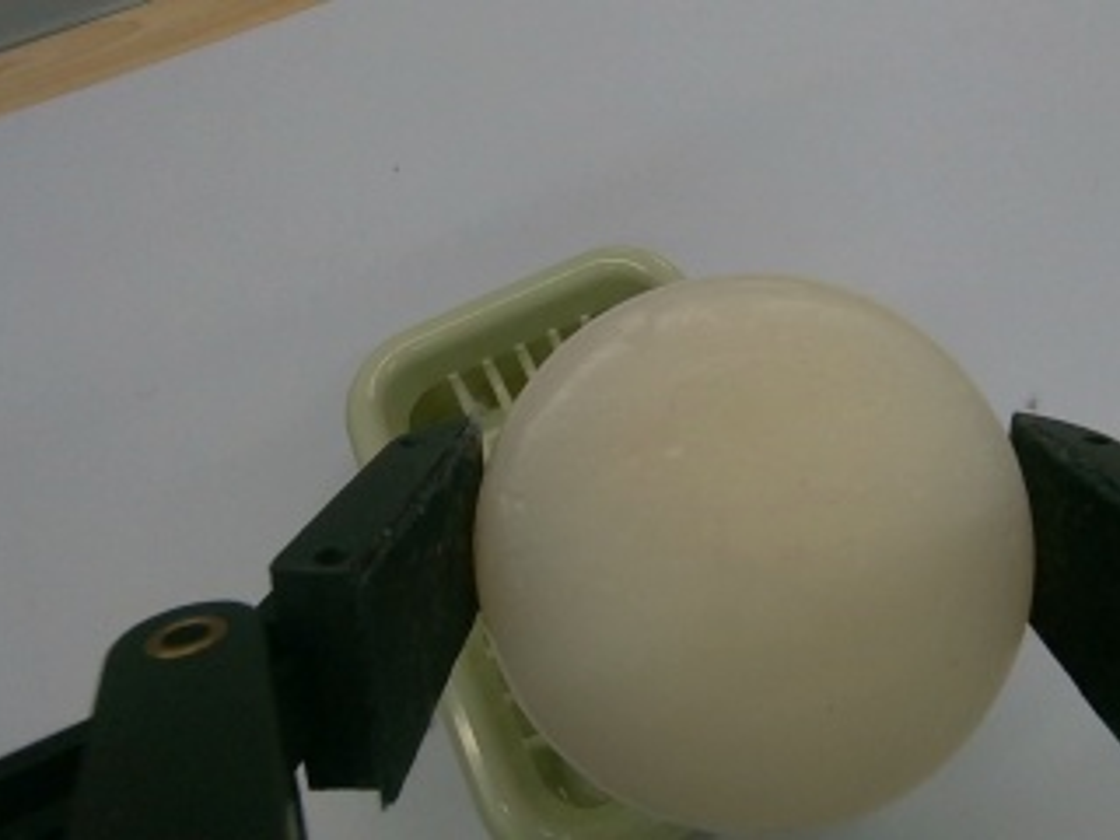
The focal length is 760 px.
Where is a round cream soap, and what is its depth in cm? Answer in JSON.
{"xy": [754, 526], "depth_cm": 7.9}
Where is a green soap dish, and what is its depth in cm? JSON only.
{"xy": [449, 369], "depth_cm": 18.1}
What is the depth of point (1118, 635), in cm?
7.7
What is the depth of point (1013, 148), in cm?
22.9
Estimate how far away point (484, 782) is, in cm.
13.6
